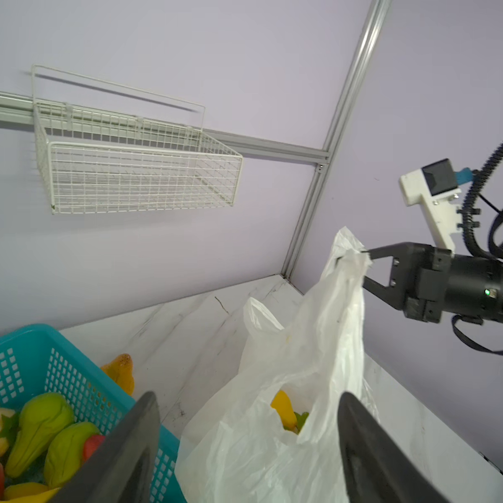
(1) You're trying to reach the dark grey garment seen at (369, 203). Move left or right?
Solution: I don't see any dark grey garment in this image.
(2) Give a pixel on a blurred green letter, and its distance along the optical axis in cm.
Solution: I can't find the blurred green letter in this picture.
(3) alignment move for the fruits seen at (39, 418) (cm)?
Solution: left by 27.9 centimeters, down by 27.0 centimeters
